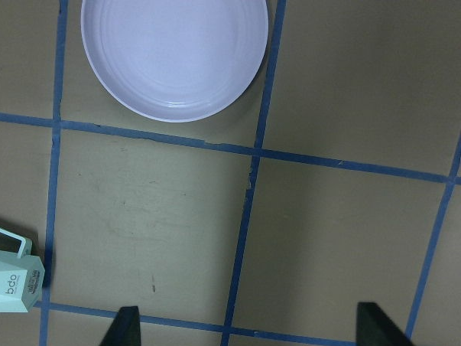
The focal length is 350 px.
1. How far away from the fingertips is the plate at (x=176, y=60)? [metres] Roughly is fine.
0.32 m
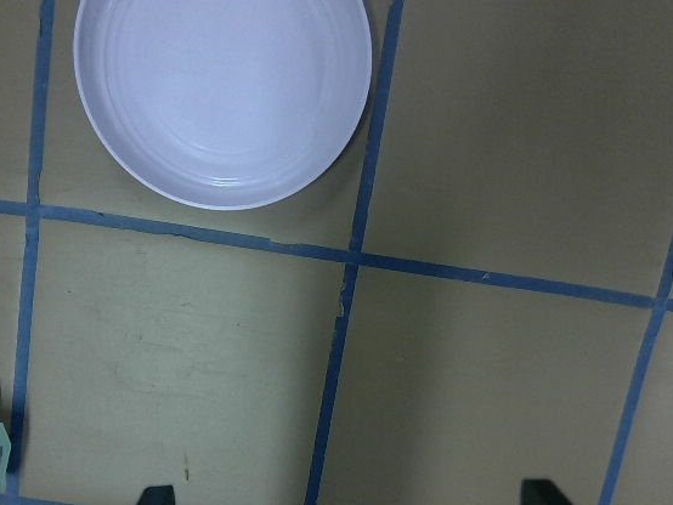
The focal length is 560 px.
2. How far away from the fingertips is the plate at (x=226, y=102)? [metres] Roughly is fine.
0.32 m
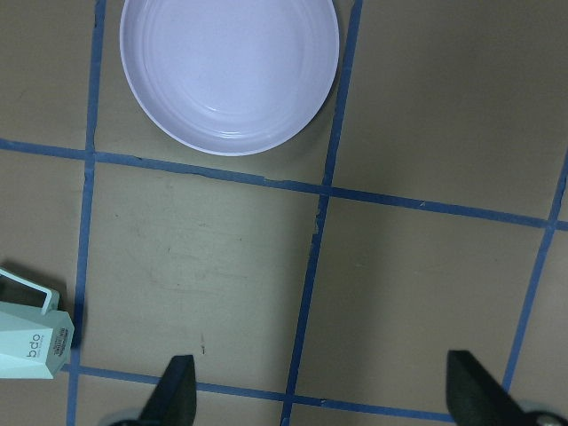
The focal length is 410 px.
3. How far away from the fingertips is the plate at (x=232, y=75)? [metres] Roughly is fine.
0.31 m
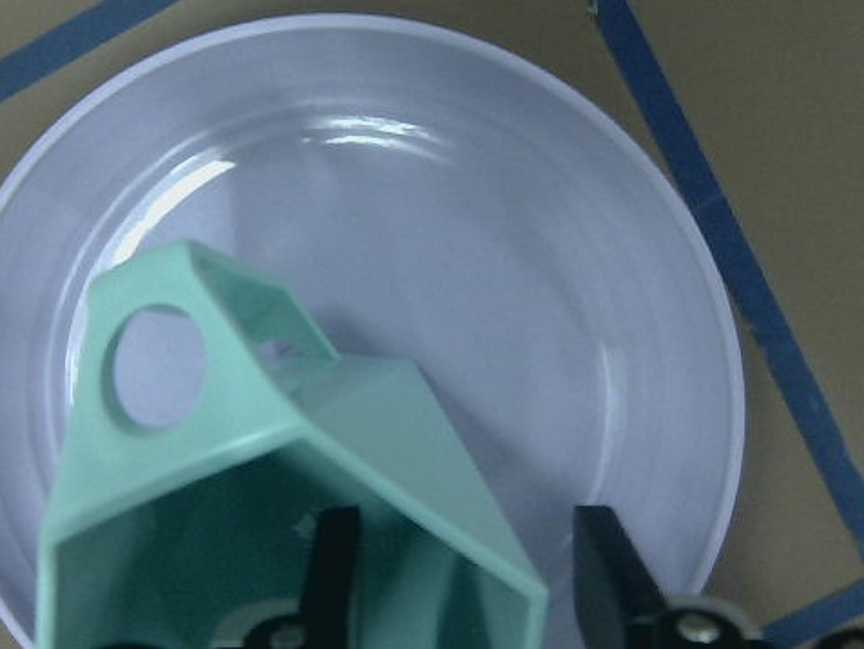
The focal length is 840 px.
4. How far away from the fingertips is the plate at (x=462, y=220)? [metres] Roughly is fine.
0.09 m
